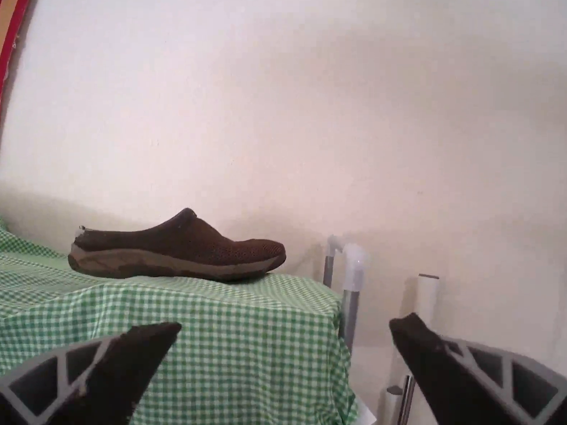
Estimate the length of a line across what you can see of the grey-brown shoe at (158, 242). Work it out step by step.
True size ≈ 25.0 cm
Endpoints: (74, 240), (284, 247)
Apparent size = √((284 − 74)² + (247 − 240)²) = 210 px
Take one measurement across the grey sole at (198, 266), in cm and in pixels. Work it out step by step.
True size ≈ 22.8 cm
Endpoints: (68, 260), (269, 270)
Apparent size = √((269 − 68)² + (270 − 260)²) = 201 px
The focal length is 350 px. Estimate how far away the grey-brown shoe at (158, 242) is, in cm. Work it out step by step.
Depth = focal length × true size / apparent size = 350 × 25.0 / 210 = 41.7 cm
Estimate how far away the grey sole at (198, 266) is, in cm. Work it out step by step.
Depth = focal length × true size / apparent size = 350 × 22.8 / 201 = 39.7 cm
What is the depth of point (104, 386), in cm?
7.5
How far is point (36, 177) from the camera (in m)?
0.62
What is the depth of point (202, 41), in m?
0.59
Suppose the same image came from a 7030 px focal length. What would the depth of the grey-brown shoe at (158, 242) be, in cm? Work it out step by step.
Depth = focal length × true size / apparent size = 7030 × 25.0 / 210 = 836.9 cm
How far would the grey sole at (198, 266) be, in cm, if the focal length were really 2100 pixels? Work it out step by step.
Depth = focal length × true size / apparent size = 2100 × 22.8 / 201 = 238.2 cm
